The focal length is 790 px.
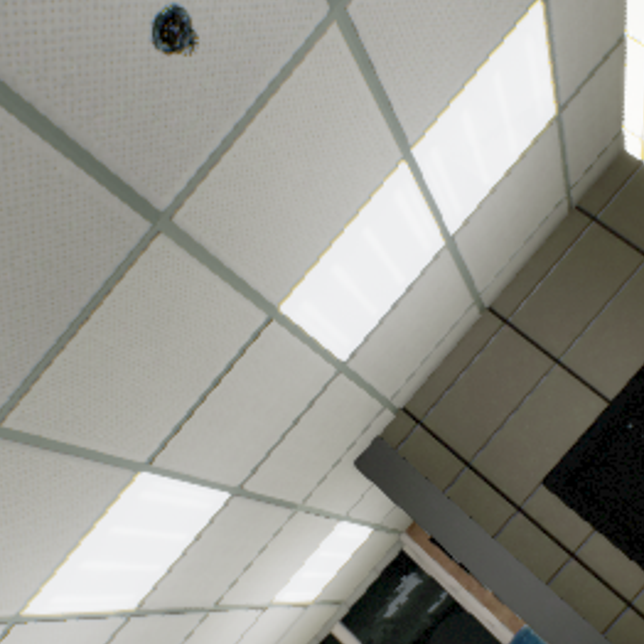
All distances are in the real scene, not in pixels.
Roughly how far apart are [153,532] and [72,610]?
597mm

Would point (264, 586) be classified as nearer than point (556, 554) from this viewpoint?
No

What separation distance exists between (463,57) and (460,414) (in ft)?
9.04

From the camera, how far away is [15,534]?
3.53 meters

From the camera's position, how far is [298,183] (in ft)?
11.5

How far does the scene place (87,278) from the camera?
2971mm

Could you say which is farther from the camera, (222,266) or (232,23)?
(222,266)

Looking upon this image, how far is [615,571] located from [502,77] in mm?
3235

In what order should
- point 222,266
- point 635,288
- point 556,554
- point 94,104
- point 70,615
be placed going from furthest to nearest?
point 635,288, point 556,554, point 70,615, point 222,266, point 94,104

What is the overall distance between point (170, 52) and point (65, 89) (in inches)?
14.1

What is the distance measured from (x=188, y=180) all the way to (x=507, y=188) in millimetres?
2543

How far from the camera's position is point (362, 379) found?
5.18m

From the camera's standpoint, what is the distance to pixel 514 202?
5.18 meters

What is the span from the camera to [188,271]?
333cm

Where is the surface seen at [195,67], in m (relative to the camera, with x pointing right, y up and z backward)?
(-0.39, 0.79, -2.78)

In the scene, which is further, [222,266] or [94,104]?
[222,266]

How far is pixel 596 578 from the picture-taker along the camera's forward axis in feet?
16.6

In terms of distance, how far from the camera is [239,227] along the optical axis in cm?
340

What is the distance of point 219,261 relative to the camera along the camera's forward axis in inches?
136

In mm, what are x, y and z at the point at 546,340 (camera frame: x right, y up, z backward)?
(1683, -161, -5738)

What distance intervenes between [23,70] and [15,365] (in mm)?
1056

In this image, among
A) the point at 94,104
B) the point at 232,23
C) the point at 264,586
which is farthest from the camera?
the point at 264,586

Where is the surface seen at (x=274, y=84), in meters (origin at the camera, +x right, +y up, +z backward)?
(-0.15, 0.83, -3.09)
